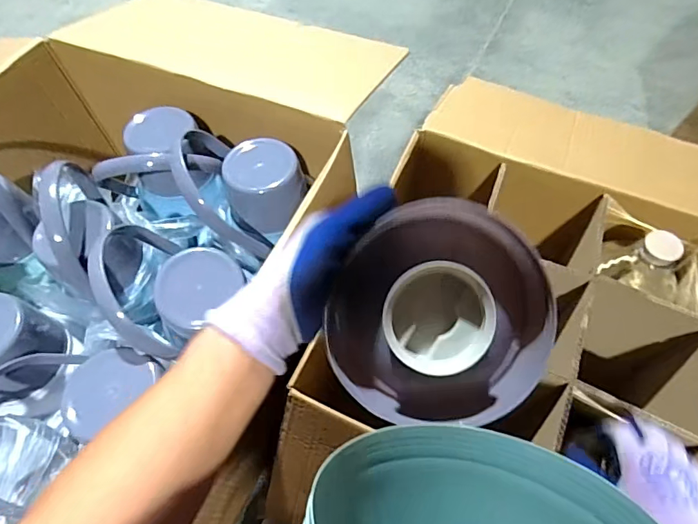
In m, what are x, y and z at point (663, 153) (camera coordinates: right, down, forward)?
(0.526, -0.180, 0.772)

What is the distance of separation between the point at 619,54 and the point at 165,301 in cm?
148.2

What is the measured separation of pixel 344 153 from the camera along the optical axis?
0.59 m

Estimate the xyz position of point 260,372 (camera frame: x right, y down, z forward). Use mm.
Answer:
(-57, 71, 303)

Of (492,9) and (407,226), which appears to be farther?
(492,9)

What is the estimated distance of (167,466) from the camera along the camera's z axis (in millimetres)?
261

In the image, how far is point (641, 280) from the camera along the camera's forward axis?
2.004 ft

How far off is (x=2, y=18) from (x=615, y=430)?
1869 millimetres

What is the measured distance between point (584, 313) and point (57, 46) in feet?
2.73

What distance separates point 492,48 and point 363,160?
624 mm

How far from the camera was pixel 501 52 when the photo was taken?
1.40m

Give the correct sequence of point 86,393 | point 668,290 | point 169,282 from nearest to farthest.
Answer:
point 86,393, point 169,282, point 668,290

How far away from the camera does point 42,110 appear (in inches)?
28.32

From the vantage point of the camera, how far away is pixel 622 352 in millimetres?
695

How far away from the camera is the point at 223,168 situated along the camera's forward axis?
58.6cm

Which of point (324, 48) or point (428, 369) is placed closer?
point (428, 369)

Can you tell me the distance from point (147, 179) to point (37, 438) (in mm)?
369

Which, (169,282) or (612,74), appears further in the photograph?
(612,74)

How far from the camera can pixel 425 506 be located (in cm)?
27.8

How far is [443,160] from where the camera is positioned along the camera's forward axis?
72.6 centimetres

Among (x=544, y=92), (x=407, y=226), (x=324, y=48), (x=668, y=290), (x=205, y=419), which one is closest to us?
(x=205, y=419)

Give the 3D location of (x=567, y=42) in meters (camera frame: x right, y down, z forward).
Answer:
(0.672, -0.674, 1.425)

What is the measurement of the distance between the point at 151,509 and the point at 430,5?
1619 millimetres
